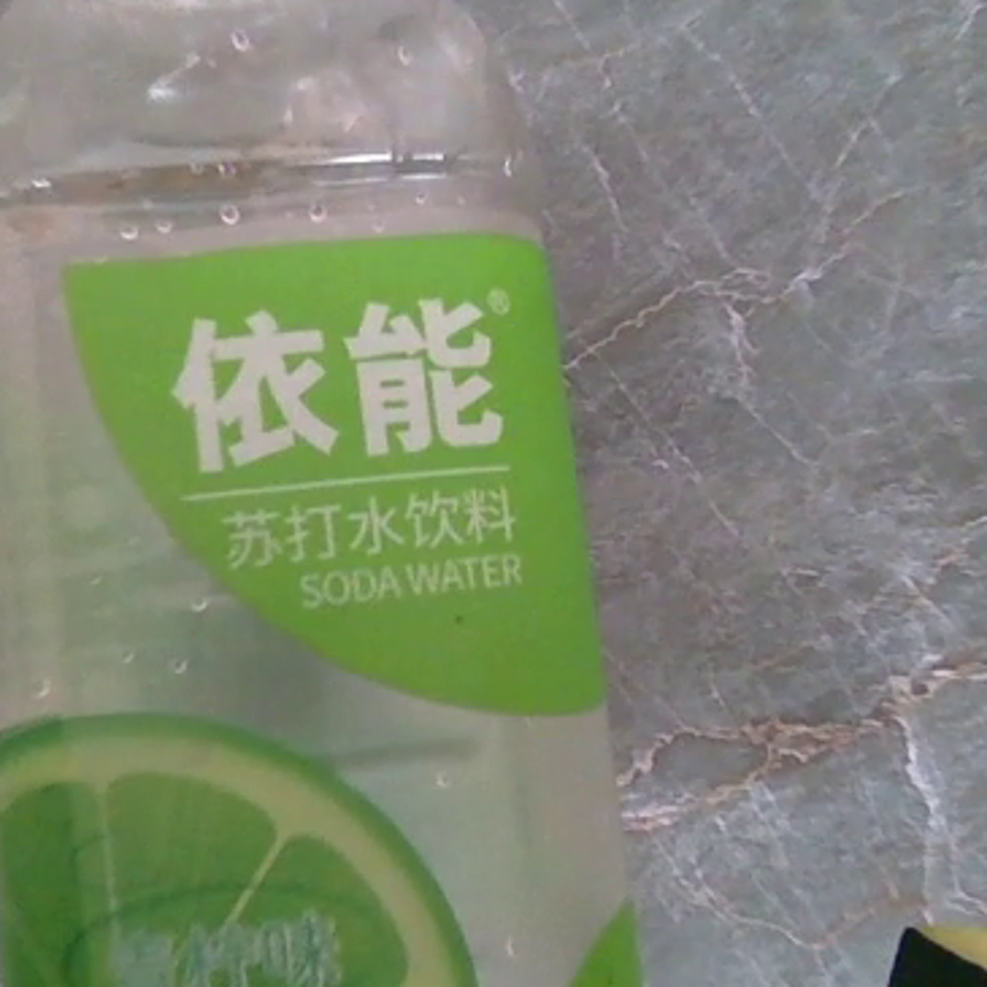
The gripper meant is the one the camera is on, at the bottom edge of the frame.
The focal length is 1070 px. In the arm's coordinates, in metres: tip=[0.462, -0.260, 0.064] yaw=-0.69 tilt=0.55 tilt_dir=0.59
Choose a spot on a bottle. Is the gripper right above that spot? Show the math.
Bottle: at (320, 972)
Spot straight below the gripper: (360, 982)
Gap right in the picture ≈ -0.005 m
Gap up in the picture ≈ 0.004 m
Picture right, in the arm's axes = (cos(yaw), sin(yaw)) = (cos(-0.69), sin(-0.69)) = (0.771, -0.637)
Picture up, in the arm's axes = (-sin(yaw), cos(yaw)) = (0.637, 0.771)
Move = gap right × picture right + gap up × picture up = -0.005 × (0.771, -0.637) + 0.004 × (0.637, 0.771) = (-0.001, 0.006) m
Target = tip + move = (0.462, -0.260) + (-0.001, 0.006) = (0.461, -0.254) m
Distance to move = √((-0.001)² + 0.006²) = 0.006 m
Lined up (within 0.02 m)? 0.006 < 0.02, so yes
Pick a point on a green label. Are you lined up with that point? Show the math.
Green label: at (339, 417)
Spot straight below the gripper: (360, 982)
Gap right in the picture ≈ -0.003 m
Gap up in the picture ≈ 0.047 m
Picture right, in the arm's axes = (cos(yaw), sin(yaw)) = (cos(-0.69), sin(-0.69)) = (0.771, -0.637)
Picture up, in the arm's axes = (-sin(yaw), cos(yaw)) = (0.637, 0.771)
Move = gap right × picture right + gap up × picture up = -0.003 × (0.771, -0.637) + 0.047 × (0.637, 0.771) = (0.028, 0.038) m
Target = tip + move = (0.462, -0.260) + (0.028, 0.038) = (0.490, -0.222) m
Distance to move = √(0.028² + 0.038²) = 0.047 m
Lined up (within 0.02 m)? 0.047 ≥ 0.02, so no
